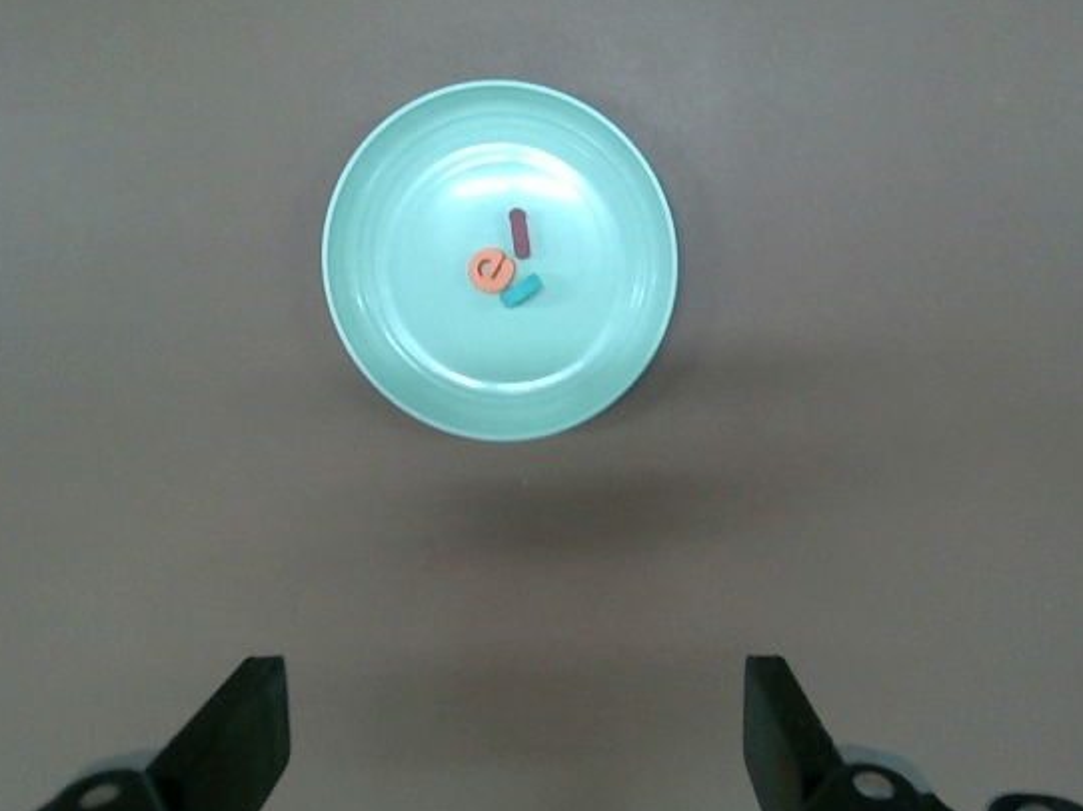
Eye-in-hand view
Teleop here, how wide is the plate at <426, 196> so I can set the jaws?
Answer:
196 millimeters
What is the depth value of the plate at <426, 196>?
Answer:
440 millimeters
